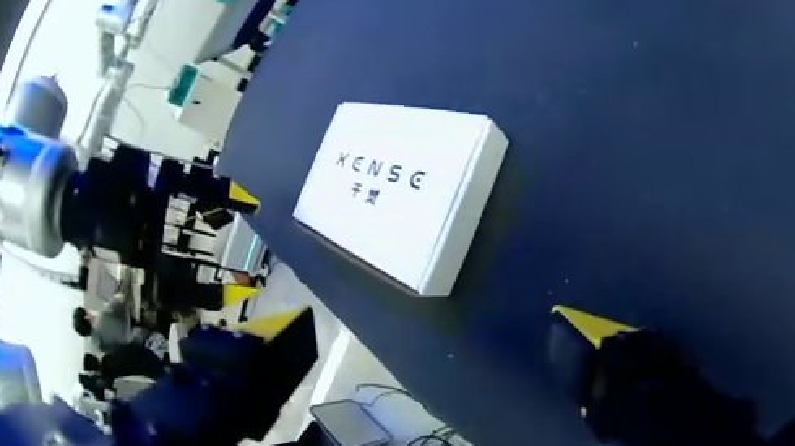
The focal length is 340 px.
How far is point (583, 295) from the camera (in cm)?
21.3
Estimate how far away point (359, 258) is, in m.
0.297
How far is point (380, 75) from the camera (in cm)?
42.6
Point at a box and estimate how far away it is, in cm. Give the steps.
Pixel: (401, 190)
Edges: (367, 262), (430, 109)
Size in pixels = √((430 − 367)² + (262 − 109)²) = 165 px
Actual size ≈ 14.6 cm
Distance from the camera = focal length × actual size ÷ size in pixels = 340 × 14.6 ÷ 165 = 30.1 cm
